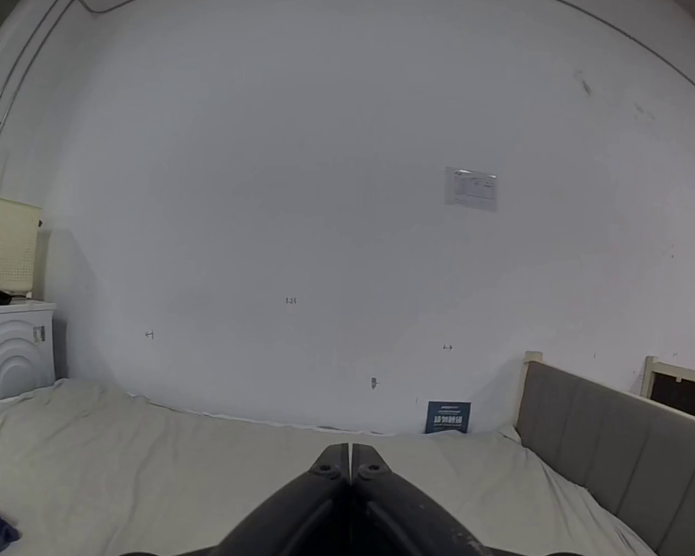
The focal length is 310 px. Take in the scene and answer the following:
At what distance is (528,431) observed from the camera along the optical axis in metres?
0.880

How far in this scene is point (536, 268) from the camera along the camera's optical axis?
1.140 meters

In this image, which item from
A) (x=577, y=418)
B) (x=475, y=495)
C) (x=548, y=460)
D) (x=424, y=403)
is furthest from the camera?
(x=424, y=403)

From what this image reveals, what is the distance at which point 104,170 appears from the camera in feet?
4.146

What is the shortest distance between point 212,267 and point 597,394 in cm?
137.7

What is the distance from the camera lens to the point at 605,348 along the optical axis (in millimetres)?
1095

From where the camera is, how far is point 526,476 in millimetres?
648

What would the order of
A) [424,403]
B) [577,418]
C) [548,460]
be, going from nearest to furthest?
[577,418] → [548,460] → [424,403]

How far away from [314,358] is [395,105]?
1.099 meters

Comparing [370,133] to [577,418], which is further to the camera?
[370,133]

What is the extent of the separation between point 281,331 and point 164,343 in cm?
54.4

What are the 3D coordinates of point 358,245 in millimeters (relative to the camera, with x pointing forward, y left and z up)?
(1175, -40, 123)

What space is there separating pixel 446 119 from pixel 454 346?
37.28 inches

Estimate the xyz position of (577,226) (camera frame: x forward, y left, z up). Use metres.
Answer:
(1.143, -1.021, 0.256)

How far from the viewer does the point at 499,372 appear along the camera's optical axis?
1.112 metres

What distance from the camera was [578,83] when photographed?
119.1 centimetres

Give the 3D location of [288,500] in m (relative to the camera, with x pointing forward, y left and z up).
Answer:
(0.067, 0.016, -0.058)

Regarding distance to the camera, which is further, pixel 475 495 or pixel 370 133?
pixel 370 133

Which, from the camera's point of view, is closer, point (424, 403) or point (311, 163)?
point (424, 403)

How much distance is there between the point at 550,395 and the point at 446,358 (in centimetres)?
42.1

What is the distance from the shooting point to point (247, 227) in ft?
3.933

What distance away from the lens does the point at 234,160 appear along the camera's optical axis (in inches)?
48.14

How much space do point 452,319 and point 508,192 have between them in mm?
586
